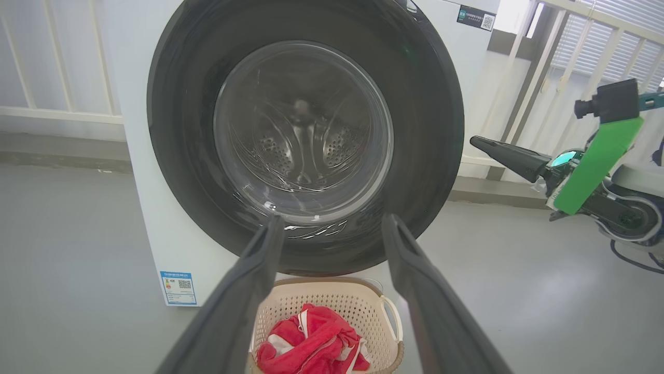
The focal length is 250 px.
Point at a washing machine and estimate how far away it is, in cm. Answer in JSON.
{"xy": [291, 96], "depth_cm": 44.8}
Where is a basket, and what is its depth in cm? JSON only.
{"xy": [349, 295], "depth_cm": 59.5}
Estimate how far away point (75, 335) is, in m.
0.51
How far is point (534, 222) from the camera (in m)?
1.25
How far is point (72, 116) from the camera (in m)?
1.06
